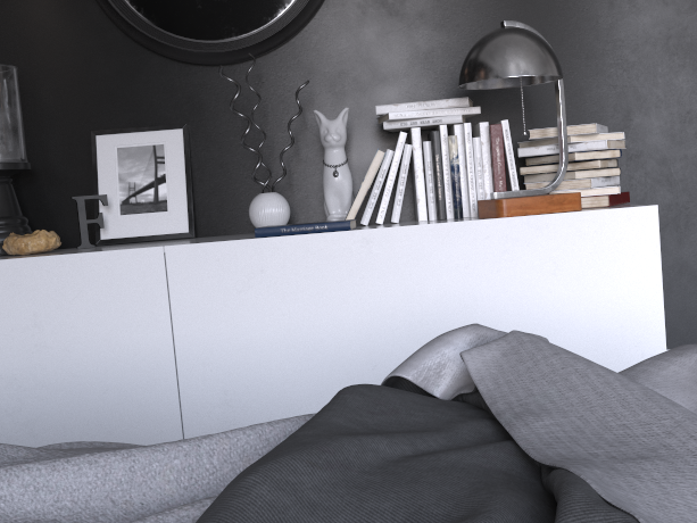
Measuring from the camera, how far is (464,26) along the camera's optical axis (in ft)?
11.8

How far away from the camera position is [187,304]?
9.89 feet

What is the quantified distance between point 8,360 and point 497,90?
6.13ft

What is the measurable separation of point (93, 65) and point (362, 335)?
1.44 metres

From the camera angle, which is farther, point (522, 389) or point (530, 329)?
point (530, 329)

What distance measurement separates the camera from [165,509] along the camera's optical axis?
112cm

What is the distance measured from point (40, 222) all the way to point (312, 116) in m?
1.04

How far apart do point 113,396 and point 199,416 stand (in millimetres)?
262

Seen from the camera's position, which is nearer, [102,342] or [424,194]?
[102,342]

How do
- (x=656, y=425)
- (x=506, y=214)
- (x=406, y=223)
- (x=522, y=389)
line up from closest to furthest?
(x=656, y=425) < (x=522, y=389) < (x=506, y=214) < (x=406, y=223)

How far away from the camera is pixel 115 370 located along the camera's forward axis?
119 inches

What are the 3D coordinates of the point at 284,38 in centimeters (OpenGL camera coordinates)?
(-22, 78, -357)

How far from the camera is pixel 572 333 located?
9.83 feet

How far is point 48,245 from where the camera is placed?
3.25 m

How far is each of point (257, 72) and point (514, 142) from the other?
3.12 ft

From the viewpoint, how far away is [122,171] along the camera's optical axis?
359 centimetres

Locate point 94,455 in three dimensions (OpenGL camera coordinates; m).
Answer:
(-0.28, -0.21, -1.13)

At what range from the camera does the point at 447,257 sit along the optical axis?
299 cm

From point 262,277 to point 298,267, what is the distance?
0.11 metres

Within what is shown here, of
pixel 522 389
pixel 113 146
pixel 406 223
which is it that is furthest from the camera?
pixel 113 146

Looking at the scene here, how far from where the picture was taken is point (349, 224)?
2.99 meters

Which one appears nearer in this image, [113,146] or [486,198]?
[486,198]

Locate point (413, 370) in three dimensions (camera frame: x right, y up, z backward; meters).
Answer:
(0.10, -0.16, -1.51)
